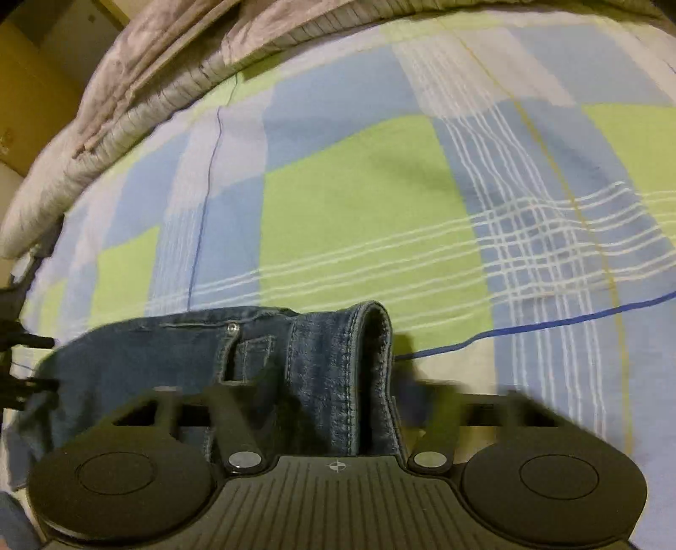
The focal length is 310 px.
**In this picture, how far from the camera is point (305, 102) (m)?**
0.302

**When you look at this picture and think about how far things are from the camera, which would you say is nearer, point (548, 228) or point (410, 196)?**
point (548, 228)

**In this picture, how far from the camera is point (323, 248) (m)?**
0.218

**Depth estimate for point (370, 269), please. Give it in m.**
0.199

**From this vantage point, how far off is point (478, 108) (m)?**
0.211

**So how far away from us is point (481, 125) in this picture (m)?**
0.205

